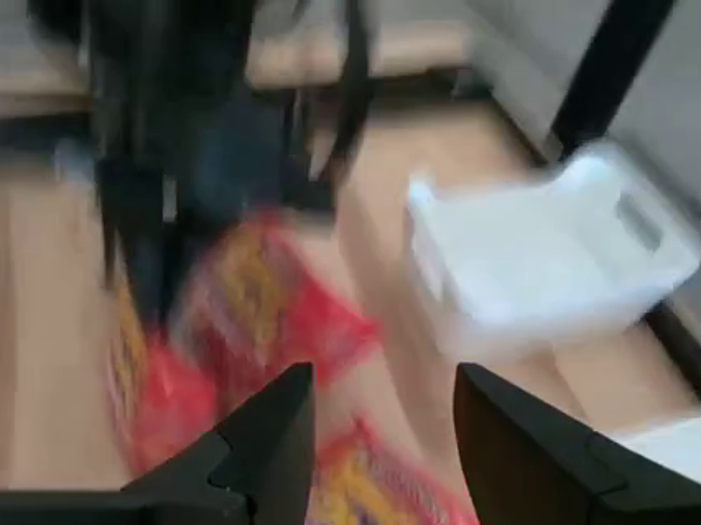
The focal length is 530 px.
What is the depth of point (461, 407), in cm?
9.9
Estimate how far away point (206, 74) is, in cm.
24.5
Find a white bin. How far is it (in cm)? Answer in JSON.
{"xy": [552, 254], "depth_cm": 47.6}
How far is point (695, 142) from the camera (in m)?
2.113
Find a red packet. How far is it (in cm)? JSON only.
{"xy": [259, 320], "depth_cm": 35.8}
